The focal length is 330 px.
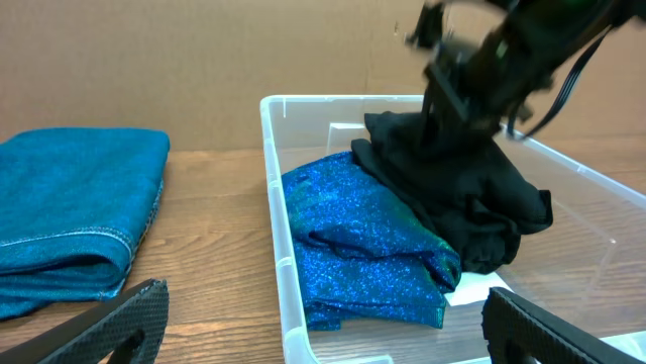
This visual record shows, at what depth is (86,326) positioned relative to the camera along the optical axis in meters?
0.066

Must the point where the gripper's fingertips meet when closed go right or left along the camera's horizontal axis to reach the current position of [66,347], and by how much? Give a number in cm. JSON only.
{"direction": "left", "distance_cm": 4.7}

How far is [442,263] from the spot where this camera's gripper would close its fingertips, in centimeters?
21.6

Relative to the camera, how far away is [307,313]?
0.834 feet

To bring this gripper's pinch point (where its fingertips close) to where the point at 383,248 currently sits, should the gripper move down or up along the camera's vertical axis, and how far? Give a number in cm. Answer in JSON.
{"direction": "down", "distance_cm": 2.3}

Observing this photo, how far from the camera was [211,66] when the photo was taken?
53.0 centimetres

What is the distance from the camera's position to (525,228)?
0.302m

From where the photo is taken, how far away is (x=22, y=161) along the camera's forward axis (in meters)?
0.400

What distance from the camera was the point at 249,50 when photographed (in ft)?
1.745

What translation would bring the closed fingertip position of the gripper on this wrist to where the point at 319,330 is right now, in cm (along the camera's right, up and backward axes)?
(-0.3, -8.5, -17.0)

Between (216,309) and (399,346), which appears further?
(216,309)

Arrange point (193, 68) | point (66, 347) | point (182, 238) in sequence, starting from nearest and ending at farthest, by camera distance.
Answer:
1. point (66, 347)
2. point (182, 238)
3. point (193, 68)

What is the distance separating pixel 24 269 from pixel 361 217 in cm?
28.1

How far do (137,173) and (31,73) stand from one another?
28.1cm

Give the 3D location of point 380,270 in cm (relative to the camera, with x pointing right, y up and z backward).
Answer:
(4.7, -7.4, -28.0)

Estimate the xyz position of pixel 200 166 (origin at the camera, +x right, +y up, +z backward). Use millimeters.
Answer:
(-204, 27, -536)

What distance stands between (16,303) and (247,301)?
0.187 metres

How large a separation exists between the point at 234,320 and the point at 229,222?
14.5cm

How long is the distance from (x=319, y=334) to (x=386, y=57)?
48.4cm

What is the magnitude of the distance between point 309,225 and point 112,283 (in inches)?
7.11

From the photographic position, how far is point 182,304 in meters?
0.297

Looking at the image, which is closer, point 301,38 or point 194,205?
point 194,205

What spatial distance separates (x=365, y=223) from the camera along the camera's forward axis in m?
0.294

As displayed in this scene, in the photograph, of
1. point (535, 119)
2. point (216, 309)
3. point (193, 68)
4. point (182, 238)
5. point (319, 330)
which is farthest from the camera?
point (535, 119)

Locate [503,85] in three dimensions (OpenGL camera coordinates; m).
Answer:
(0.139, 0.076, -0.253)

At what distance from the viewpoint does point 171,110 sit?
55.0 centimetres
